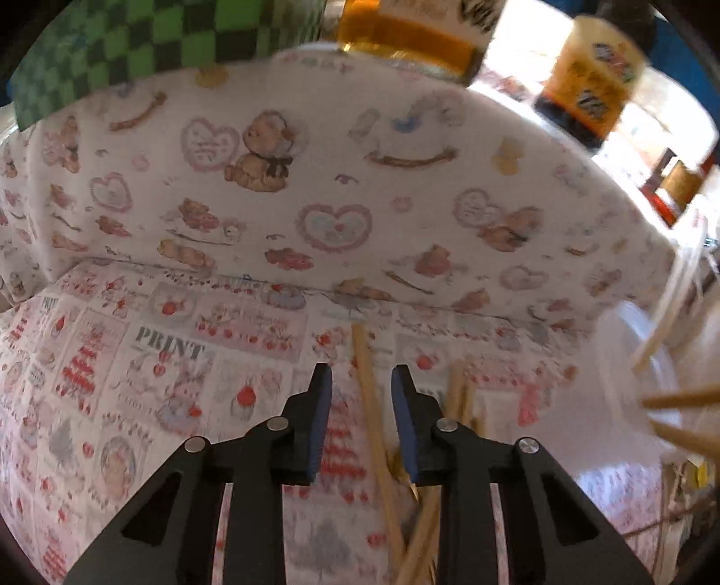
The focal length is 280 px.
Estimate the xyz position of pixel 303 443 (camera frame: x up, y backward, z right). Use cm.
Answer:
(-3.9, -6.7, -1.5)

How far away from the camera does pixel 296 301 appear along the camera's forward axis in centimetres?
18.1

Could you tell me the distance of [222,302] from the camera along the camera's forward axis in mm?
168

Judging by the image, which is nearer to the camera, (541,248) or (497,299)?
(541,248)

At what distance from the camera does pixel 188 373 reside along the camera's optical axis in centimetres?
13.5

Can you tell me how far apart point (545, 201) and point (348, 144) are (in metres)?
0.104

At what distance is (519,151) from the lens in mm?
97

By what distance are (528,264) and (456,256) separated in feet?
0.177

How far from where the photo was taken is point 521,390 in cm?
17.5

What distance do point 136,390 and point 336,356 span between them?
12.9 cm

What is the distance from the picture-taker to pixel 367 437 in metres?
0.139

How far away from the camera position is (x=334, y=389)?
0.152m

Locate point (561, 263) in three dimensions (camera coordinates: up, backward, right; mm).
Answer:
(25, -150, 138)

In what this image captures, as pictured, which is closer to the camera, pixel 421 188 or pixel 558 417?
pixel 421 188

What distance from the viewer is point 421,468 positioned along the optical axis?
0.063 m

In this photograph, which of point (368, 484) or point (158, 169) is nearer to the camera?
point (158, 169)

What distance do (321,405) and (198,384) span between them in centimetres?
9.2
